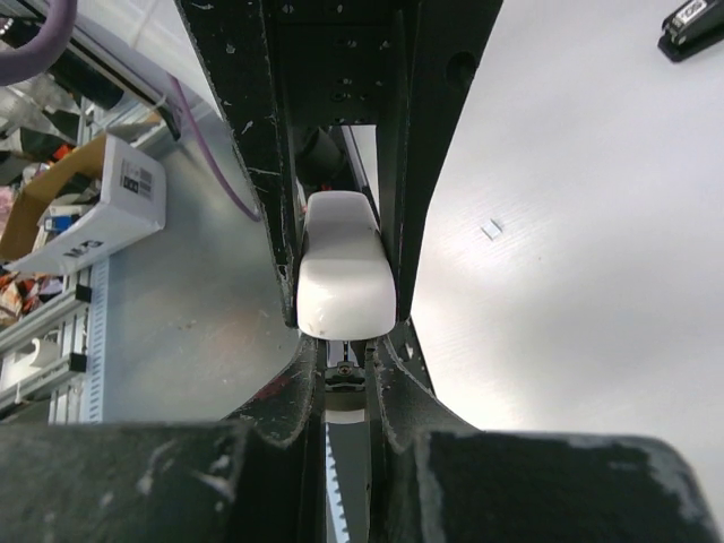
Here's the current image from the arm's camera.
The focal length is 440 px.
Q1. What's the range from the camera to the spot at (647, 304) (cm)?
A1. About 35.0 cm from the camera.

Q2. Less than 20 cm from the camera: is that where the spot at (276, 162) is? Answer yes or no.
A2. yes

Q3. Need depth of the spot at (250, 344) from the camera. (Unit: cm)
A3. I'd estimate 53.3 cm.

